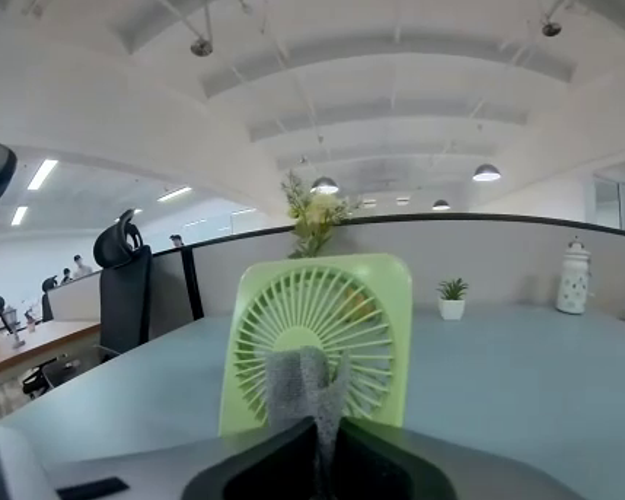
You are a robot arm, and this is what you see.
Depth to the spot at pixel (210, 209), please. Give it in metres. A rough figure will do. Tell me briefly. The distance between the lens and the spot at pixel (210, 209) is 5.53m.
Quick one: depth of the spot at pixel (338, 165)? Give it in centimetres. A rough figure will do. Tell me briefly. Along the camera's viewing axis, the spot at pixel (338, 165) is 551cm out.
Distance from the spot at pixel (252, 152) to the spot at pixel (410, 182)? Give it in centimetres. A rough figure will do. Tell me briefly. Going straight from the spot at pixel (410, 182) to the spot at pixel (252, 152) covers 407cm.
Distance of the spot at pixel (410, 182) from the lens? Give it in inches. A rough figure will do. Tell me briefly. The spot at pixel (410, 182) sits 228in from the camera.
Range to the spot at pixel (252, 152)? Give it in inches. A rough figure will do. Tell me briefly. The spot at pixel (252, 152) sits 178in from the camera.
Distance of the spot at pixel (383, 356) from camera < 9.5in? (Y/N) Y.
